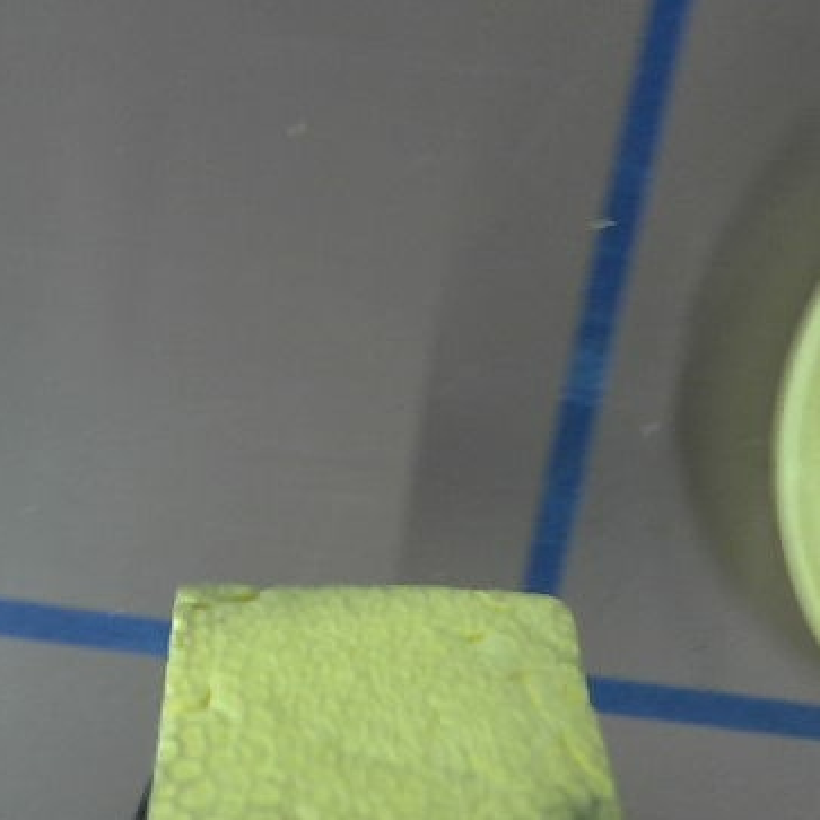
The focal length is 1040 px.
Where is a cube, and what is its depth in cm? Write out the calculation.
Location: (382, 757)
Edge pixels: (154, 779), (613, 779)
Size in pixels = 613 - 154 = 459 px
True size: about 5.4 cm
Distance from the camera = focal length * true size / size in pixels = 1040 * 5.4 / 459 = 12.2 cm
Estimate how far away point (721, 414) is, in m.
0.274
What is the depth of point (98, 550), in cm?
27.0
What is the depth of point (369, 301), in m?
0.263
